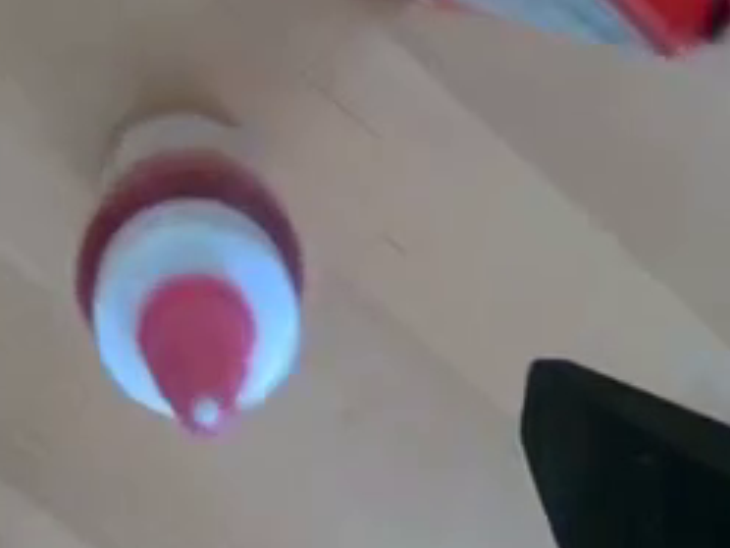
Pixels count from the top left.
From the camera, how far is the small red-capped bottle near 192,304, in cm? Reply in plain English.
The camera sees the small red-capped bottle near 192,304 at a depth of 11.9 centimeters.
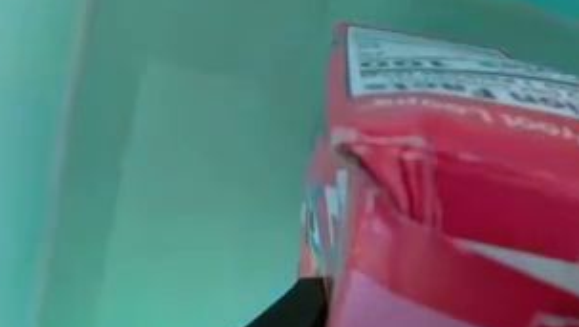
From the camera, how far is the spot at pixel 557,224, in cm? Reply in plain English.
The camera sees the spot at pixel 557,224 at a depth of 5.0 centimeters.
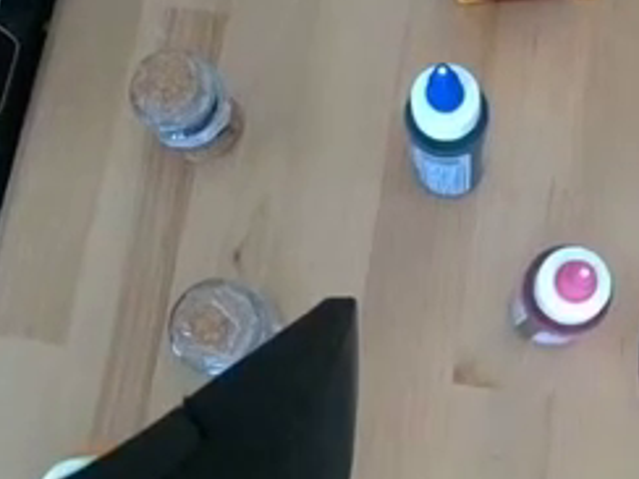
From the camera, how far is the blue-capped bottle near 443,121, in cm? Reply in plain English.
The camera sees the blue-capped bottle near 443,121 at a depth of 32.1 centimeters.
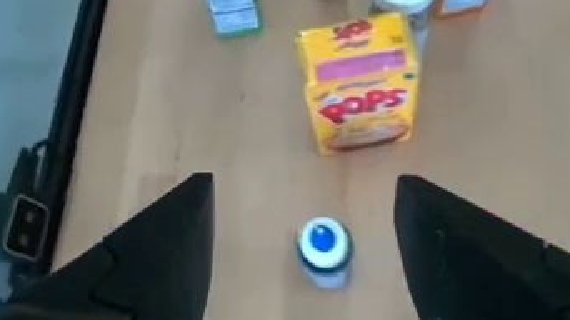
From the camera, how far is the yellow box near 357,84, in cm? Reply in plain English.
The camera sees the yellow box near 357,84 at a depth of 33.9 centimeters.
